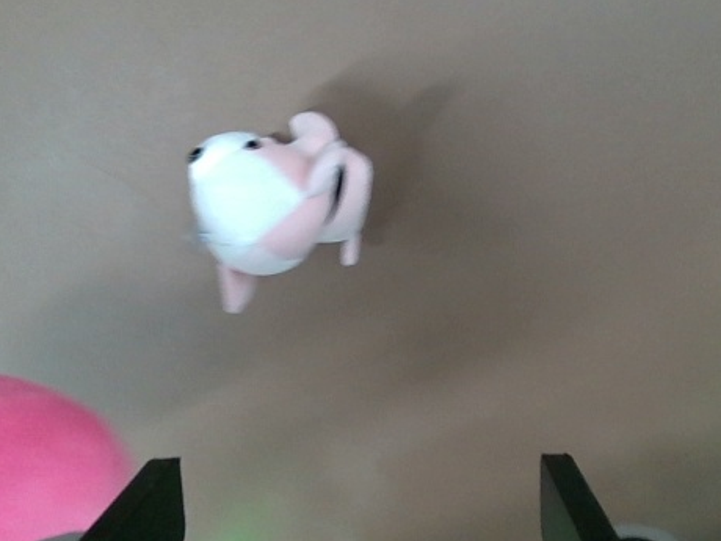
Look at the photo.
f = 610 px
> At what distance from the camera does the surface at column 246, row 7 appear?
533 mm from the camera.
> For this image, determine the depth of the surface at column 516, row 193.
That's 570 mm.
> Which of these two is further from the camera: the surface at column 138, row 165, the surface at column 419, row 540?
My answer is the surface at column 419, row 540.
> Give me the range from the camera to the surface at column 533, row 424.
The surface at column 533, row 424 sits about 692 mm away.
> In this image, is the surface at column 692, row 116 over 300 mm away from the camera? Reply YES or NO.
YES
